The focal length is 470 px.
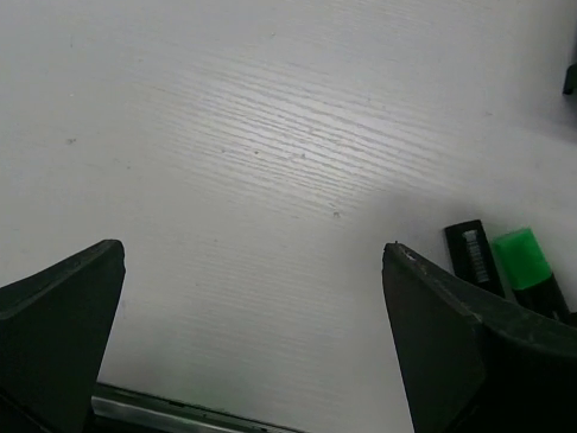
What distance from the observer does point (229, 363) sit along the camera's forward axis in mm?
283

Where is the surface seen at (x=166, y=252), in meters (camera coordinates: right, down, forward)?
(-0.074, 0.022, 0.282)

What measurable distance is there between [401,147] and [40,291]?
250 mm

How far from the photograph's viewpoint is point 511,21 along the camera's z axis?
32.0cm

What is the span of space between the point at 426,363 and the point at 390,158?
0.209 m

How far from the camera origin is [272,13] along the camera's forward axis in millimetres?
299

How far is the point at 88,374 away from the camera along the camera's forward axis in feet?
0.403

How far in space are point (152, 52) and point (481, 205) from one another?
0.768 ft

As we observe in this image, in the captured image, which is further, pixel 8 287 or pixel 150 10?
pixel 150 10

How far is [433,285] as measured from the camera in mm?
107

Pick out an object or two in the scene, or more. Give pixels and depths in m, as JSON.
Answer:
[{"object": "green highlighter", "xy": [522, 263], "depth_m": 0.294}]

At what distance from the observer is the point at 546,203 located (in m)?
0.316

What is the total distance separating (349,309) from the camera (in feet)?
0.965

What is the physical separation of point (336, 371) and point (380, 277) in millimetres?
64

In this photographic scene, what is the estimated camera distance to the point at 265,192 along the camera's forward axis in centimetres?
29.2

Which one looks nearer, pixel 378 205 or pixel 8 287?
pixel 8 287

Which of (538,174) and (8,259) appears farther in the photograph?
(538,174)

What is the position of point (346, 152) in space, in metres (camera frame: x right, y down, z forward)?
(0.037, -0.041, 0.300)
